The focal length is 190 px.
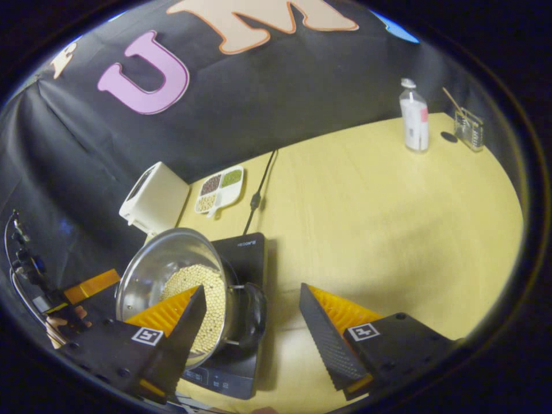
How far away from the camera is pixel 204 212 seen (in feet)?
1.512

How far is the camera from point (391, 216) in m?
0.274

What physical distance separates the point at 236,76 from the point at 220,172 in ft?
1.110

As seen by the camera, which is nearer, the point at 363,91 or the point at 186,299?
the point at 186,299

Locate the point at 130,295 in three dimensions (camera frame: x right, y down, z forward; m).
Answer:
(-0.263, 0.188, 0.222)

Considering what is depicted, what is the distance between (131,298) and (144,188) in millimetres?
343

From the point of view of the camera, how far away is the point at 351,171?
0.371 m

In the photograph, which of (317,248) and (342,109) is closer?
(317,248)

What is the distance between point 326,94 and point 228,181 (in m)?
0.382

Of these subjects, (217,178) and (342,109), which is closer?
(342,109)

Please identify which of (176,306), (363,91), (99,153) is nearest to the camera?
(176,306)

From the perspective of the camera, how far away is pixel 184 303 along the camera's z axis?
10.1 cm

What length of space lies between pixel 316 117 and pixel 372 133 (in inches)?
6.31

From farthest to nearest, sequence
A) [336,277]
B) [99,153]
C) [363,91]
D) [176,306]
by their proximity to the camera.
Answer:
[99,153] > [363,91] > [336,277] > [176,306]

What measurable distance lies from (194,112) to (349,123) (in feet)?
1.395

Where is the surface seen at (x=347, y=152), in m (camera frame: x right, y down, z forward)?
(0.178, -0.151, 0.412)

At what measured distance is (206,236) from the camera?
42.6 centimetres

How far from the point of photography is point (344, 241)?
287 mm

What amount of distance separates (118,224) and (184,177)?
1.401ft

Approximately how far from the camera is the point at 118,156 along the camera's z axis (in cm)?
47.8

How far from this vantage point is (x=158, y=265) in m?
0.270

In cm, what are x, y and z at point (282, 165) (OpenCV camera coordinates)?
(1.9, -12.2, 47.5)

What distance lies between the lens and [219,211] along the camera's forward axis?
461 mm
